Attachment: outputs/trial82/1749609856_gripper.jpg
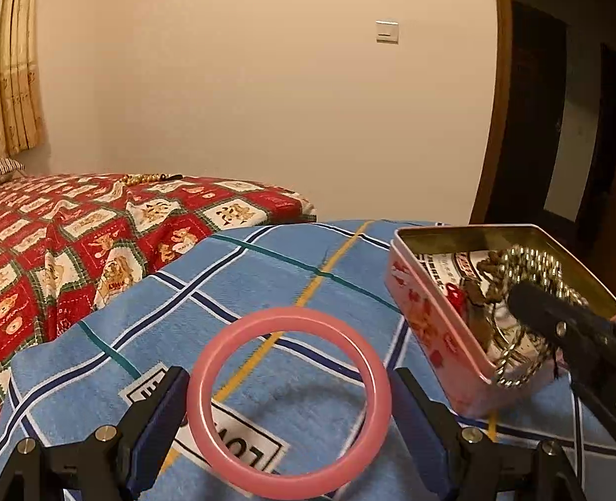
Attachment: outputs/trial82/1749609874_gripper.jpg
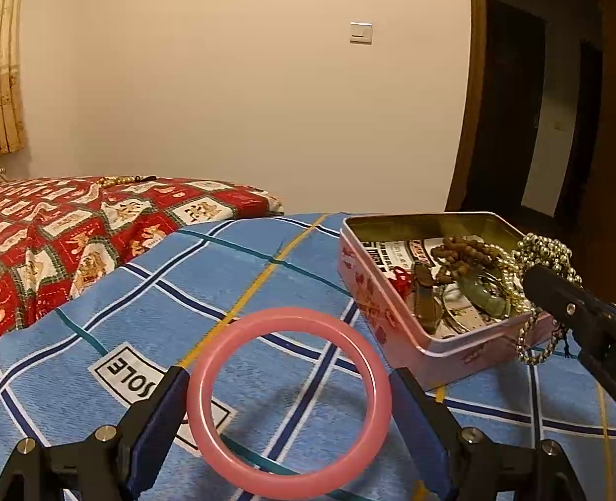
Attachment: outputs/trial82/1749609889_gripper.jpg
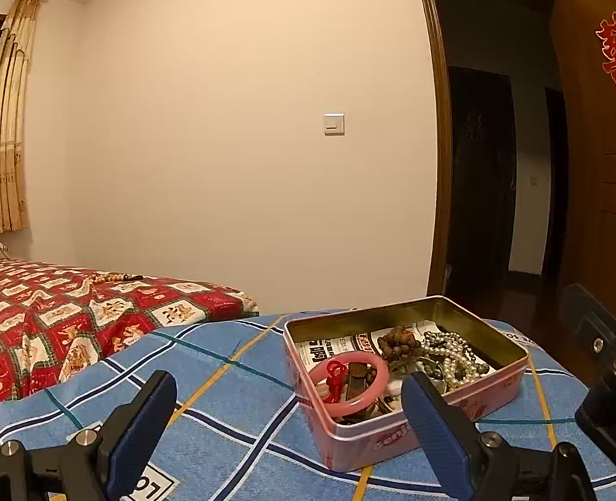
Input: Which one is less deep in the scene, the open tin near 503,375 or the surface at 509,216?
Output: The open tin near 503,375
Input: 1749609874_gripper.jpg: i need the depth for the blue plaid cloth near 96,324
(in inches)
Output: 7.0 in
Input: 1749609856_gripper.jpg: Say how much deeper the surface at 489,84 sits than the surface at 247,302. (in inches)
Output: 27.4 in
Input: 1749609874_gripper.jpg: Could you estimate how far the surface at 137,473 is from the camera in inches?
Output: 2.1 in
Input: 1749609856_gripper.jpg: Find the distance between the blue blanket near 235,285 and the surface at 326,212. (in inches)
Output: 48.6 in
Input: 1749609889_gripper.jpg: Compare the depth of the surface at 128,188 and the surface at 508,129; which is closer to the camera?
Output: The surface at 128,188
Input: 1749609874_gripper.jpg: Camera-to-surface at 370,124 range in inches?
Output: 46.7 in
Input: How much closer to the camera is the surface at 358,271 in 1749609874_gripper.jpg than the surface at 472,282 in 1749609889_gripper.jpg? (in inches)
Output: 92.2 in
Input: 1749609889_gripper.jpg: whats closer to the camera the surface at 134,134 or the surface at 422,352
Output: The surface at 422,352
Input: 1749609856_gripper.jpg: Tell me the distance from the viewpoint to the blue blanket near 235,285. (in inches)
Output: 9.3 in
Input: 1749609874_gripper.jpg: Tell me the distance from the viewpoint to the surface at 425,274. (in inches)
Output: 9.9 in
